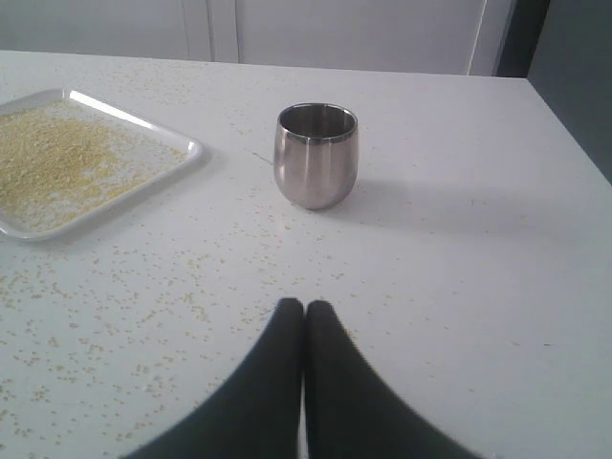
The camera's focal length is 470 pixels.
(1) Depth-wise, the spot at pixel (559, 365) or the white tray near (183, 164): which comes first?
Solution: the spot at pixel (559, 365)
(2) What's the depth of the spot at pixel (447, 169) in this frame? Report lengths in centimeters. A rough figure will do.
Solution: approximately 51 cm
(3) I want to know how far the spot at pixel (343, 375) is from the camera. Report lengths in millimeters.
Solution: approximately 80 mm
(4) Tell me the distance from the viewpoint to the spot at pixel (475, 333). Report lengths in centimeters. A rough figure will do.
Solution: approximately 34 cm
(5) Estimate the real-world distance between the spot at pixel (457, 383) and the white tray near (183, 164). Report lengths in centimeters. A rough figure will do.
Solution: approximately 34 cm
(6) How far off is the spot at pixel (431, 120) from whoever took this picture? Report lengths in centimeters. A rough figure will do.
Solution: approximately 60 cm
